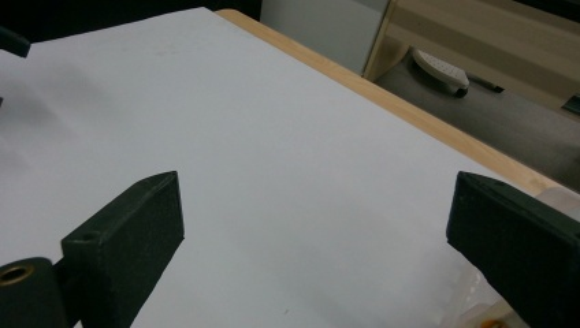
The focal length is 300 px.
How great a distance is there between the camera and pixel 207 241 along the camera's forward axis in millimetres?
274

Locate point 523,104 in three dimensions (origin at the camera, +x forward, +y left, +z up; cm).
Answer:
(179.3, -142.9, 36.8)

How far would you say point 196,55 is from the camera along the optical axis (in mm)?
493

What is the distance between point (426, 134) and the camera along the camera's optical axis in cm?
44.0

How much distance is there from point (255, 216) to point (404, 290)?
0.157 meters

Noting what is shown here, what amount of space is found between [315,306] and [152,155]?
0.236 m

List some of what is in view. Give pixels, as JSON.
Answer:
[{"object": "clear wrapper", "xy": [479, 308]}]

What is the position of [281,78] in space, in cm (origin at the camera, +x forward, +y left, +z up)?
(48.2, 1.3, 14.0)

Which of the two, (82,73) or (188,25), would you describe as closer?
(82,73)

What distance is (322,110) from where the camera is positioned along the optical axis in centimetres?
44.1

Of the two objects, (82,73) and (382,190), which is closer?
(382,190)

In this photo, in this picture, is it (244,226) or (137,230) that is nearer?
(137,230)

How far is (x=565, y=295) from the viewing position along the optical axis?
2.38 inches

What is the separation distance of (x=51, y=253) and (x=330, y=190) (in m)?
0.268

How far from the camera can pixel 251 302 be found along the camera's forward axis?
24.4 centimetres

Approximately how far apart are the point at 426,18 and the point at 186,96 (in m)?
1.256

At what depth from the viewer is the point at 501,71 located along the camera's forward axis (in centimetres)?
120.2

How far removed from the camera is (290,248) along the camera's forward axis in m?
0.284
